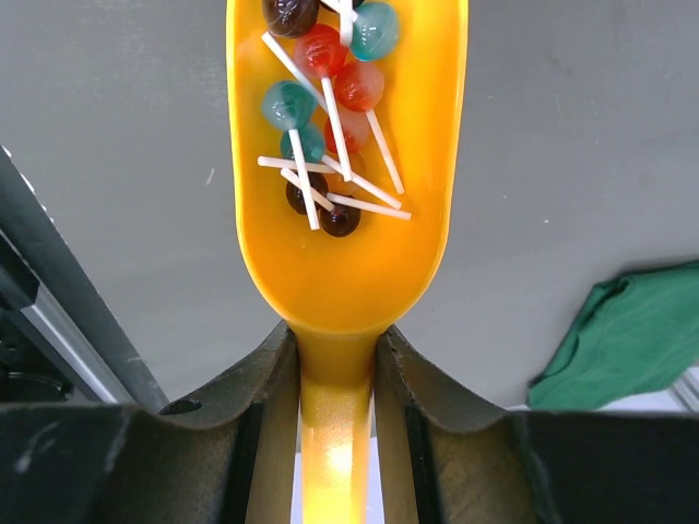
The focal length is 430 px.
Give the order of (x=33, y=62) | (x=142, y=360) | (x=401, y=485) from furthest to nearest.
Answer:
(x=142, y=360)
(x=33, y=62)
(x=401, y=485)

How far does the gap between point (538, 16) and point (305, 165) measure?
0.173 metres

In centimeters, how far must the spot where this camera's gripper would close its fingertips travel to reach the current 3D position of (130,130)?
15.1

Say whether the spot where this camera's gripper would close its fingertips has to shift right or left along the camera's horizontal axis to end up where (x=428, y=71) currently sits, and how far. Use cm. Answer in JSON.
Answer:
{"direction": "right", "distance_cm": 2.4}

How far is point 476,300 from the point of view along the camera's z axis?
0.383 m

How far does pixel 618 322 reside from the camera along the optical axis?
0.420 metres

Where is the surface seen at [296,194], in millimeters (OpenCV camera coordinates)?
(-16, -21, 126)

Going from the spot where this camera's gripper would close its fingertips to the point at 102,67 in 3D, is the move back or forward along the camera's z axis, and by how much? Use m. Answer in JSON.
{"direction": "forward", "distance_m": 0.040}

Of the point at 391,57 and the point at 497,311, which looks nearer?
the point at 391,57

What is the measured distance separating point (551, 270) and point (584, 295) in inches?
2.81

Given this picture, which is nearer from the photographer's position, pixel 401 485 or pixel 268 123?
pixel 401 485

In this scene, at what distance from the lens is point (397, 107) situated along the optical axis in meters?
0.121

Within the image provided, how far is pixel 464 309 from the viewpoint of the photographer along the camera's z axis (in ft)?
1.276

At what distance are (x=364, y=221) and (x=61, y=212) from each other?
0.195 m

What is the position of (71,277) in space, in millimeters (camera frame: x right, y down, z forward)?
(-180, 8, 275)

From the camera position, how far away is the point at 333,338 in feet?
0.380

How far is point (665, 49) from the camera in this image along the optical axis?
0.793ft

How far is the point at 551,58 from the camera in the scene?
23.1 cm

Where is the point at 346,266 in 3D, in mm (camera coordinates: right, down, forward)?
(-1, 0, 126)

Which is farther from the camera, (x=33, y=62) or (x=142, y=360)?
(x=142, y=360)

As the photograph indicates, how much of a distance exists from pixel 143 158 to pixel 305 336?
0.163m

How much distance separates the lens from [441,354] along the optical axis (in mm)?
440

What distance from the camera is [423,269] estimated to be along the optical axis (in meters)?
0.115

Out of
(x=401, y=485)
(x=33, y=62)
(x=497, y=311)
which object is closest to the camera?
(x=401, y=485)

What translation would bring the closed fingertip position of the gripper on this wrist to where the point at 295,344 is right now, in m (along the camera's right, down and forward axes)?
(-0.011, 0.001, -0.032)

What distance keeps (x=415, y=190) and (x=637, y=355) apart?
0.492 m

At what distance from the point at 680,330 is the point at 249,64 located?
536mm
